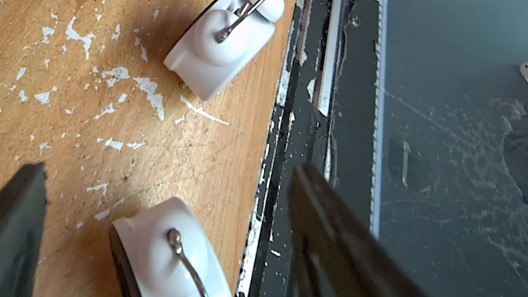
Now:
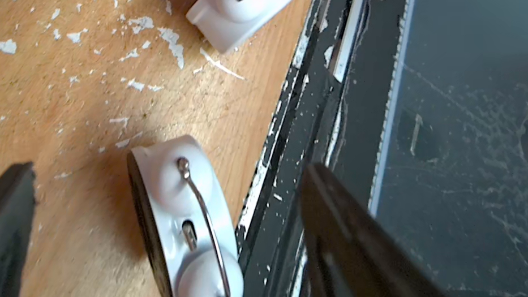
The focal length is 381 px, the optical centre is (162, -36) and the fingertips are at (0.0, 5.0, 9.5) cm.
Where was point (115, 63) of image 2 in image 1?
[90, 122]
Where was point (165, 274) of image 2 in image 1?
out of view
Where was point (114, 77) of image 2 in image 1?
[89, 138]
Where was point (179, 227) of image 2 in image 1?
out of view
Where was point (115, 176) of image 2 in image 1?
[96, 256]
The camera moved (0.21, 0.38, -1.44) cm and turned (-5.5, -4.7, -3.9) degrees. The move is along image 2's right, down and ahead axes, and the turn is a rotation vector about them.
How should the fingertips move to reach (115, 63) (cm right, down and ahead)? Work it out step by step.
Match in image 1: (90, 122)
Lens distortion: small, but non-square pixels can throw off triangulation
Estimated depth: about 31.4 cm
Right of the camera: about -3.9 cm
Down from the camera: about 7.6 cm
From the fingertips = (right, down, depth) - fingertips = (-3.9, 7.6, 31.4) - (0.0, 5.0, 9.5) = (-3.9, 2.6, 21.9) cm
Between the fingers? no
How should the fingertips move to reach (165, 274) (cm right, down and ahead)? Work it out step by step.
Match in image 1: out of view, so can't triangulate
Estimated depth: about 20.6 cm
Right of the camera: about 0.1 cm
Down from the camera: about 15.7 cm
From the fingertips = (right, down, depth) - fingertips = (0.1, 15.7, 20.6) - (0.0, 5.0, 9.5) = (0.1, 10.7, 11.1) cm
Between the fingers? no
